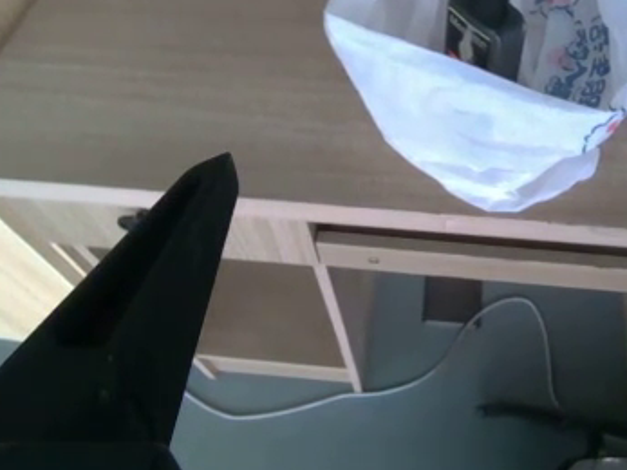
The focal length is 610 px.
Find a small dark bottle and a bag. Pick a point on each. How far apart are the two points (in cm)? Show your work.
Small dark bottle: at (485, 20), depth ≈ 45.6 cm
Bag: at (497, 136), depth ≈ 43.4 cm
Gap across the image ≈ 9.0 cm
Depth gap = 45.6 - 43.4 = 2.2 cm
Total distance = sqrt(gap across the image^2 + depth gap^2) = sqrt(9.0^2 + 2.2^2) = 9.3 cm
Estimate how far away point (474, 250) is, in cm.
56.9
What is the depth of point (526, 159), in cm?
44.4
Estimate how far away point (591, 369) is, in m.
1.115
